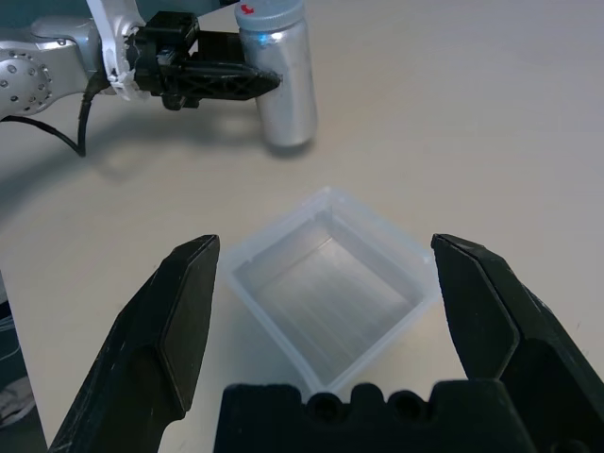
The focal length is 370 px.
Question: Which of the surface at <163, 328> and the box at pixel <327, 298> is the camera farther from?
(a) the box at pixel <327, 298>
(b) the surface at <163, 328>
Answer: (a)

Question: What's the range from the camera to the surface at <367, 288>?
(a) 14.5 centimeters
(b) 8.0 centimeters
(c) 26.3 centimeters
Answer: (c)

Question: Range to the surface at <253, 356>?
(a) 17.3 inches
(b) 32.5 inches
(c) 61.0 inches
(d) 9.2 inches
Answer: (d)

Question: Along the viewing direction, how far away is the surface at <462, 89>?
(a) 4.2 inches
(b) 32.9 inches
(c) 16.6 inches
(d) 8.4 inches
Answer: (c)

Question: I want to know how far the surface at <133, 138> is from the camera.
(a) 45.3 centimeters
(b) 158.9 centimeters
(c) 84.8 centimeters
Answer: (a)

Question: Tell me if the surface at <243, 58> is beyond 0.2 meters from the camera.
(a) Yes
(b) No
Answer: (a)

